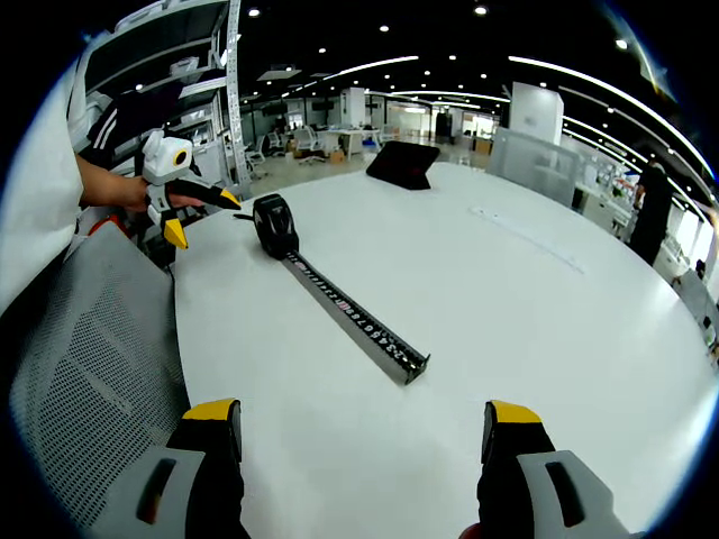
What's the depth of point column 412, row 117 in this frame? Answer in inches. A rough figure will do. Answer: approx. 186 inches
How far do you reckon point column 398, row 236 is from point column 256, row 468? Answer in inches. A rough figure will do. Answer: approx. 14 inches
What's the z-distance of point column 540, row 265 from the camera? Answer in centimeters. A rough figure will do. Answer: approx. 32 centimeters
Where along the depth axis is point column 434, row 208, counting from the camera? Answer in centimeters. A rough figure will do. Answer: approx. 47 centimeters
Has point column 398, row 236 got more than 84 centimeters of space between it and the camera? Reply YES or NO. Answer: NO
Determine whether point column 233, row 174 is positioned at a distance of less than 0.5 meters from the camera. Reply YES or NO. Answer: NO
